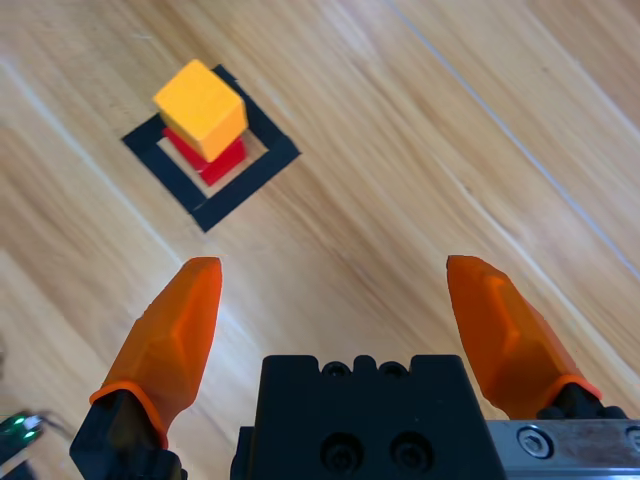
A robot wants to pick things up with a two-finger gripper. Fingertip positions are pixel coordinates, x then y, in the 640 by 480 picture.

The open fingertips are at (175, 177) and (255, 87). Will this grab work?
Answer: Yes

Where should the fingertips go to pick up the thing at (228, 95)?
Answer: [[169, 70], [247, 171]]

